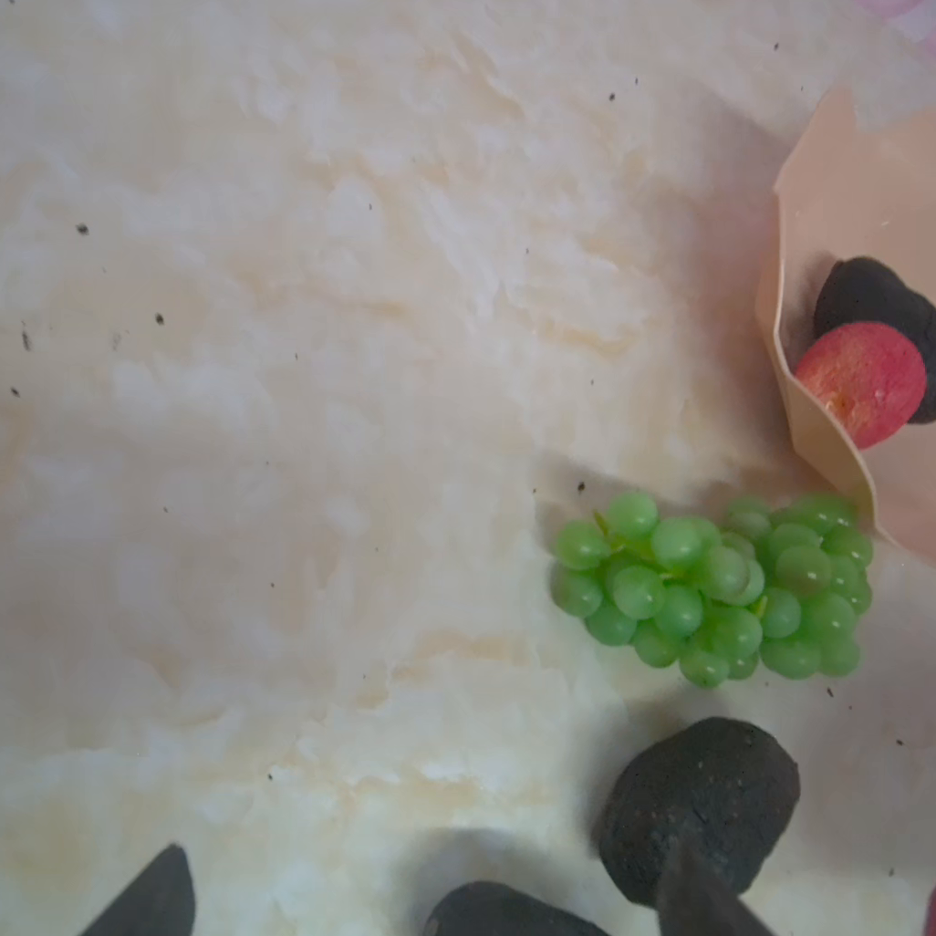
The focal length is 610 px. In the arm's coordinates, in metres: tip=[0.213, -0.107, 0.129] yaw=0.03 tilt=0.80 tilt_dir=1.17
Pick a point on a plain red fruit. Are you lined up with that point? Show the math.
Plain red fruit: pixel (859, 369)
Spot straight below the gripper: (272, 788)
Offset right in the image ≈ 0.250 m
Offset up in the image ≈ 0.164 m
Image right, in the arm's axes = (cos(yaw), sin(yaw)) = (cos(0.03), sin(0.03)) = (1.000, 0.030)
Image up, in the arm's axes = (-sin(yaw), cos(yaw)) = (-0.030, 1.000)
Move = offset right × image right + offset up × image up = 0.250 × (1.000, 0.030) + 0.164 × (-0.030, 1.000) = (0.245, 0.172) m
Target = tip + move = (0.213, -0.107) + (0.245, 0.172) = (0.458, 0.065) m
Distance to move = √(0.245² + 0.172²) = 0.299 m
Lined up (within 0.02 m)? 0.299 ≥ 0.02, so no
